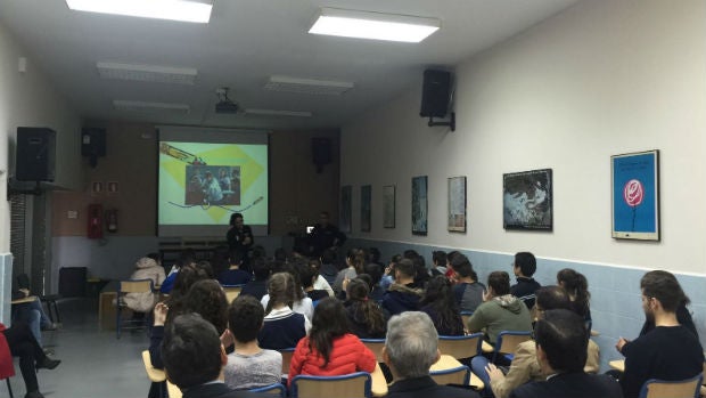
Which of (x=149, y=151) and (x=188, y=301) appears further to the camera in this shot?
(x=149, y=151)

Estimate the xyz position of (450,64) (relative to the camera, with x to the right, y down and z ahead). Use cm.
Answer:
(129, -178, 721)

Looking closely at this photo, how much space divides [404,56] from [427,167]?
6.23ft

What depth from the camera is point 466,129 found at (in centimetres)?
707

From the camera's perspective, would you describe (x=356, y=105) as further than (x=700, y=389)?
Yes

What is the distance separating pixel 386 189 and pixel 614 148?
204 inches

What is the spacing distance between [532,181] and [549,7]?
173cm

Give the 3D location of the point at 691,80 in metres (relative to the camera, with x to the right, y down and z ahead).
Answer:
(2.47, -0.86, 3.96)

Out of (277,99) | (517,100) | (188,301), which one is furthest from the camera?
(277,99)

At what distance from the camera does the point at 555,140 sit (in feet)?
17.8

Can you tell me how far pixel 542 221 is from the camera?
5551 mm

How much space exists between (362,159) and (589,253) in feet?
20.7

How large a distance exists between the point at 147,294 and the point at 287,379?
4805 mm

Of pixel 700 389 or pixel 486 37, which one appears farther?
pixel 486 37

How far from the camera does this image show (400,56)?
6824 millimetres

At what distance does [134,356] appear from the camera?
603 centimetres

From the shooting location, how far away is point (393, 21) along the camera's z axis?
5.36 m

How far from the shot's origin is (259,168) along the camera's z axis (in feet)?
39.2

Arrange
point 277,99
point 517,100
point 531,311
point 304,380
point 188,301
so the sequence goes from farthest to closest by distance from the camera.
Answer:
point 277,99, point 517,100, point 531,311, point 188,301, point 304,380

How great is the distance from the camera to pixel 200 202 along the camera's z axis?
11.5m

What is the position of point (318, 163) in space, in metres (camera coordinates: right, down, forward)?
(-0.79, -0.80, 12.31)

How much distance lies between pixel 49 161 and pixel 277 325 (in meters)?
3.92

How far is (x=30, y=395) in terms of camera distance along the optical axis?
172 inches
